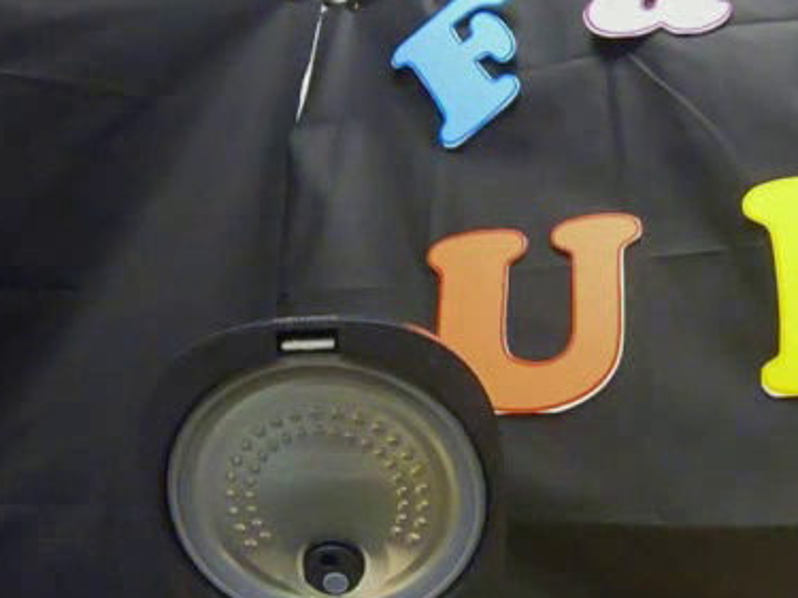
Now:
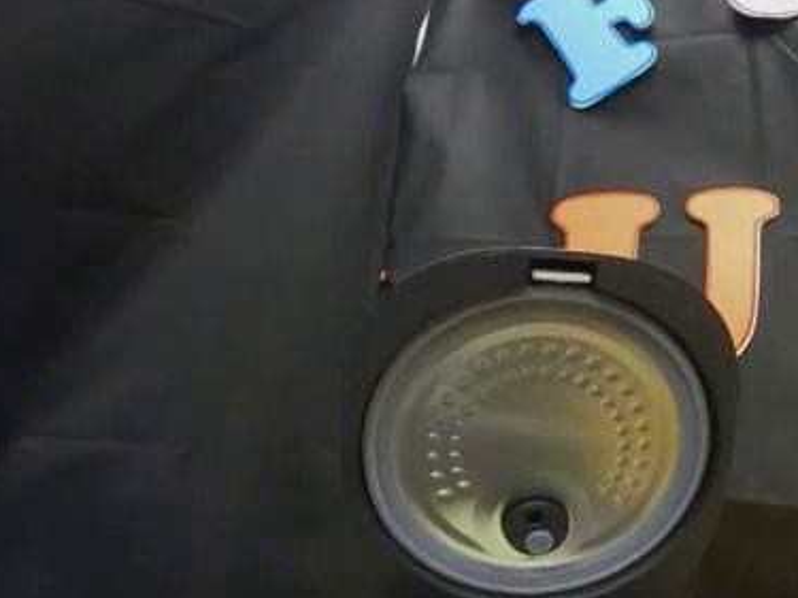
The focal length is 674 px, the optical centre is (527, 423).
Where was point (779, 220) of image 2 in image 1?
[642, 241]
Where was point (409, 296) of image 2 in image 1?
[185, 374]
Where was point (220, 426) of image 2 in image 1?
[134, 482]
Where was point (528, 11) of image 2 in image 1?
[401, 55]
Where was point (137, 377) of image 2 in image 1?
[53, 441]
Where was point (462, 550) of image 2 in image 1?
[278, 593]
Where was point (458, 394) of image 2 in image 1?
[244, 455]
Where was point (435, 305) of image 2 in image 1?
[207, 379]
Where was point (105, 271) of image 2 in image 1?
[16, 343]
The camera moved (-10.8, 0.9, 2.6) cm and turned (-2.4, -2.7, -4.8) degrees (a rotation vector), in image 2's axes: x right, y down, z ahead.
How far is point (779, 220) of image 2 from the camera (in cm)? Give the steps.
Match in image 1: (642, 241)
Lens distortion: too large to triangulate
Depth ~ 74.5 cm
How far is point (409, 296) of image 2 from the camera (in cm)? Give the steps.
Match in image 1: (185, 374)
Lens distortion: too large to triangulate
Depth ~ 30.9 cm
